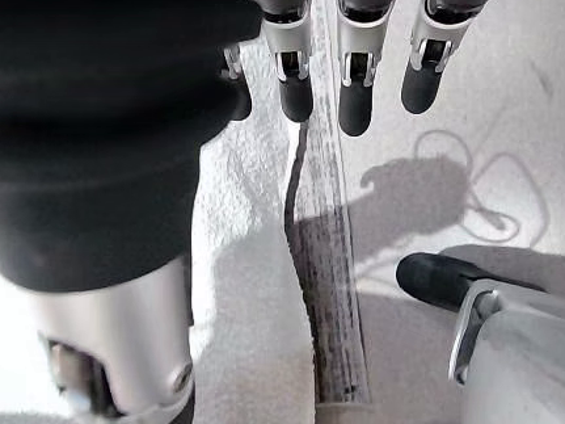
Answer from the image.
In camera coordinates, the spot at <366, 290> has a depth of 55.6cm.
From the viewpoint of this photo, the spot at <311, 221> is 57.8cm away.
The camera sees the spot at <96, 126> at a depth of 5.9cm.
